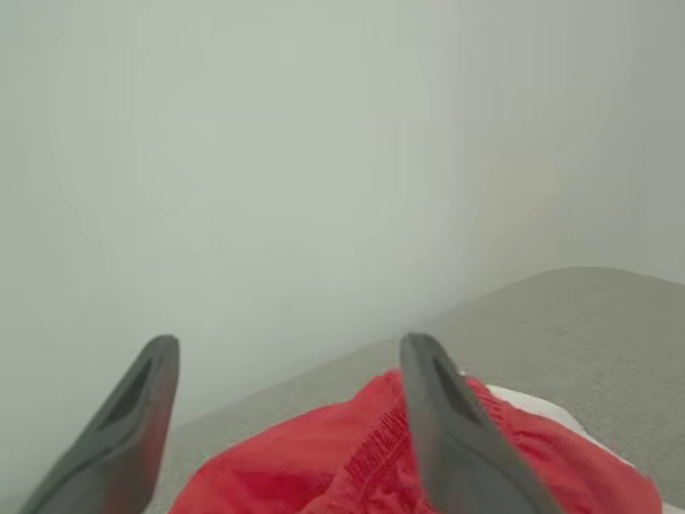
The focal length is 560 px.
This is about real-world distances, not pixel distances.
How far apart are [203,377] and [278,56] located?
327 millimetres

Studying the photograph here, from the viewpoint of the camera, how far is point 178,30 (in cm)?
49.4

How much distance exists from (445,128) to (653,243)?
57.1cm

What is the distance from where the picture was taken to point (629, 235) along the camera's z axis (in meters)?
0.999

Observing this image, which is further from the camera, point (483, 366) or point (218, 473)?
point (483, 366)

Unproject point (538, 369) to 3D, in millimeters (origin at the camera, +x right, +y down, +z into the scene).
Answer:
(149, 86, 429)

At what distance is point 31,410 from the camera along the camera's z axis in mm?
465

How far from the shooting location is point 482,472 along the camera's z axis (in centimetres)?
7.8

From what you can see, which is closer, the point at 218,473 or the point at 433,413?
the point at 433,413

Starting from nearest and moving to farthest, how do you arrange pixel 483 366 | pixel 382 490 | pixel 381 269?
1. pixel 382 490
2. pixel 483 366
3. pixel 381 269

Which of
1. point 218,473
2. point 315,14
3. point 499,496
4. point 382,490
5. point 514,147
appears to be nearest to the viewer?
point 499,496

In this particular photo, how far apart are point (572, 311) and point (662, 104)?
60.8 cm

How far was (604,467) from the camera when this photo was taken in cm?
19.4

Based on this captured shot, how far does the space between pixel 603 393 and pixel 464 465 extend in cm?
35.7

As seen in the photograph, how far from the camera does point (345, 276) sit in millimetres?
651

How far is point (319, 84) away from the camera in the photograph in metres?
0.588

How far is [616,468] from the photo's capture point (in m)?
0.197

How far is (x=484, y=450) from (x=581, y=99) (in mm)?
860

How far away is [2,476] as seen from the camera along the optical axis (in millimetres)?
455

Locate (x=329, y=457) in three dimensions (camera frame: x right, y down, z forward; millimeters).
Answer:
(-5, 91, 242)

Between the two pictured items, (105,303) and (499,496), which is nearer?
(499,496)

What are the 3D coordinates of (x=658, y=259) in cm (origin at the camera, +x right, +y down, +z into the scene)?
(57.3, 0.8, 107.3)

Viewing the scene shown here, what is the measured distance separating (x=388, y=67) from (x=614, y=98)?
0.438 meters
